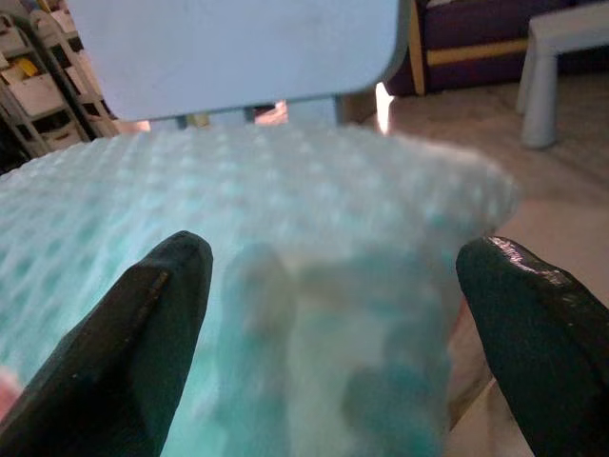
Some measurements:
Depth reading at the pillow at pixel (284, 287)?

Roughly 5.2 in.

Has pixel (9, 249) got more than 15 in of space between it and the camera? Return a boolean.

False

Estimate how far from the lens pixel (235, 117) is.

Roughly 14.9 in.

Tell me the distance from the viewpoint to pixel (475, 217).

Roughly 7.5 in.

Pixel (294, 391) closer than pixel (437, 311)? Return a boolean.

True

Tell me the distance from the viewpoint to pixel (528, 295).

Roughly 2.9 in.

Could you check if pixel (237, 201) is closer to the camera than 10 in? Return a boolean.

True

